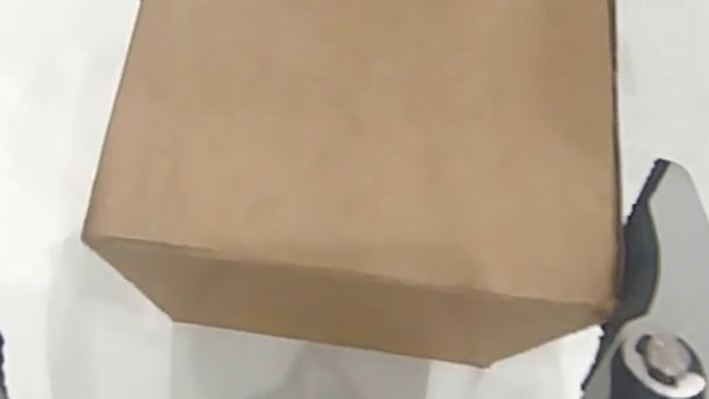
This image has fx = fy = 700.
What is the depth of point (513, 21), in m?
0.12
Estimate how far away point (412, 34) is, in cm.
11.9
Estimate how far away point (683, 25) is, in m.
0.21
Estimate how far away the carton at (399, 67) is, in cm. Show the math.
Actual size ≈ 8.1 cm
Edges: (133, 31), (616, 97)
Size in pixels = √((616 - 133)² + (97 - 31)²) = 487 px
Depth = focal length · actual size / size in pixels = 700 · 8.1 / 487 = 11.6 cm
